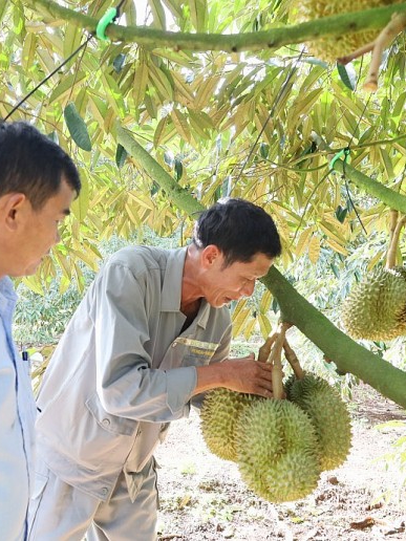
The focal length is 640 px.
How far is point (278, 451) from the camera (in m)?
1.480
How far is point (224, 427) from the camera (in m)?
1.608
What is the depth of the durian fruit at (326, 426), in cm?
156.7
